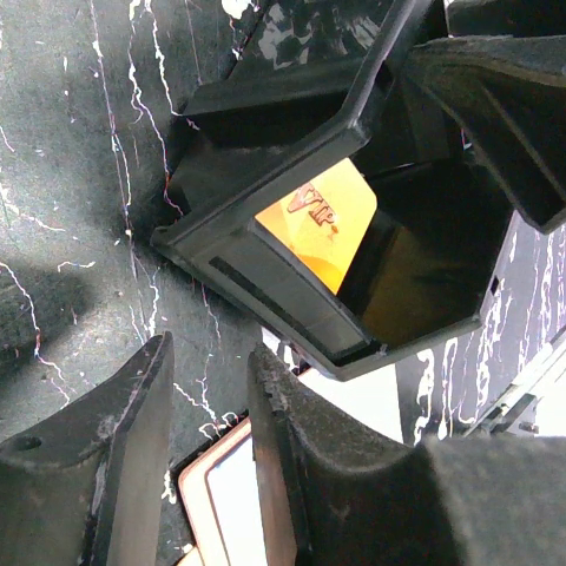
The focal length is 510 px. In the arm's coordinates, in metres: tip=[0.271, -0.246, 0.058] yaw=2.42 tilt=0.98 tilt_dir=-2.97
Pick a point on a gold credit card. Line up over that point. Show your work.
Gold credit card: at (318, 218)
Where the gripper would land: (123, 322)
Gap right in the image ≈ 0.070 m
Gap up in the image ≈ 0.035 m
Image right, in the arm's axes = (cos(yaw), sin(yaw)) = (cos(2.42), sin(2.42)) = (-0.751, 0.661)
Image up, in the arm's axes = (-sin(yaw), cos(yaw)) = (-0.661, -0.751)
Move = gap right × image right + gap up × image up = 0.070 × (-0.751, 0.661) + 0.035 × (-0.661, -0.751) = (-0.076, 0.020) m
Target = tip + move = (0.271, -0.246) + (-0.076, 0.020) = (0.195, -0.226) m
Distance to move = √((-0.076)² + 0.020²) = 0.079 m
Lined up to begin with (within 0.02 m)? 0.079 ≥ 0.02, so no
